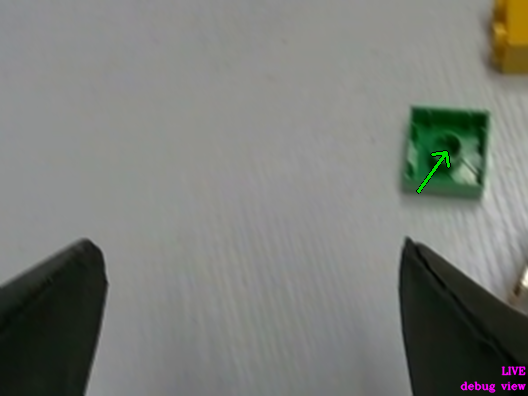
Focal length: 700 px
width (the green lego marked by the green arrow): 3.3 cm
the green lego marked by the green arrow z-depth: 28.7 cm
